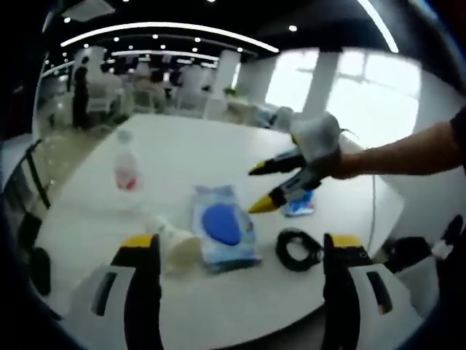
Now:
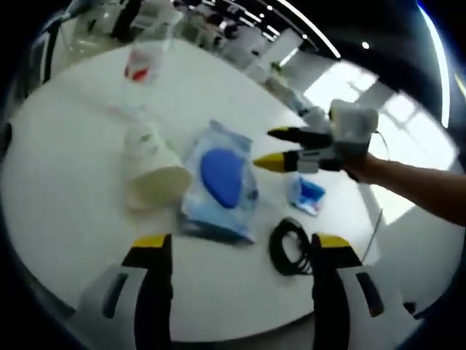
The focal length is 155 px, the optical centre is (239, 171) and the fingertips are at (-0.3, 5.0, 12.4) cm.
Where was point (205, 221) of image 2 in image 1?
[222, 260]
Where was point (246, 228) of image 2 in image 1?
[253, 252]
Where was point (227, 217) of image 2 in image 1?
[236, 251]
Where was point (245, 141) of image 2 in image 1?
[228, 188]
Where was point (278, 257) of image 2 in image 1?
[288, 261]
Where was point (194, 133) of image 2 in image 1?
[187, 203]
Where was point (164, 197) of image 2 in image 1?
[189, 258]
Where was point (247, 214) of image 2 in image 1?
[250, 243]
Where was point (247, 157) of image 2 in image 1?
[236, 201]
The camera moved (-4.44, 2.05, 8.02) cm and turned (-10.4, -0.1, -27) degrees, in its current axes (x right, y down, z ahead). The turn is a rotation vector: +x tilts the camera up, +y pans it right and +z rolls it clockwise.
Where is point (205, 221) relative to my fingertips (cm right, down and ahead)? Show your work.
Same point in image 1: (222, 260)
Lens distortion: too large to triangulate
Depth by eye ~ 17.2 cm
Right of the camera ~ -3.9 cm
Down from the camera ~ 5.8 cm
From the fingertips = (right, down, depth) - fingertips = (-3.9, 5.8, 17.2) - (-0.3, 5.0, 12.4) = (-3.6, 0.8, 4.8) cm
Is that point where the fingertips would close? no
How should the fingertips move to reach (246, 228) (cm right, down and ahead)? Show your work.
Same point in image 1: (253, 252)
Lens distortion: too large to triangulate
Depth by eye ~ 21.2 cm
Right of the camera ~ 1.1 cm
Down from the camera ~ 8.2 cm
From the fingertips = (right, down, depth) - fingertips = (1.1, 8.2, 21.2) - (-0.3, 5.0, 12.4) = (1.4, 3.2, 8.8) cm
Is that point where the fingertips would close? no
